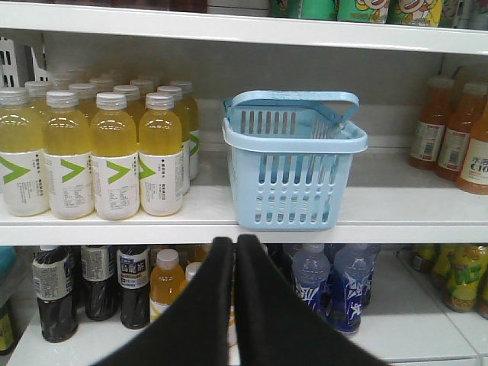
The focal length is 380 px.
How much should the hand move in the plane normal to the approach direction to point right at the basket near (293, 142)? right by 8.0cm and down by 7.4cm
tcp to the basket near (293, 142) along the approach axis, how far 35.9cm
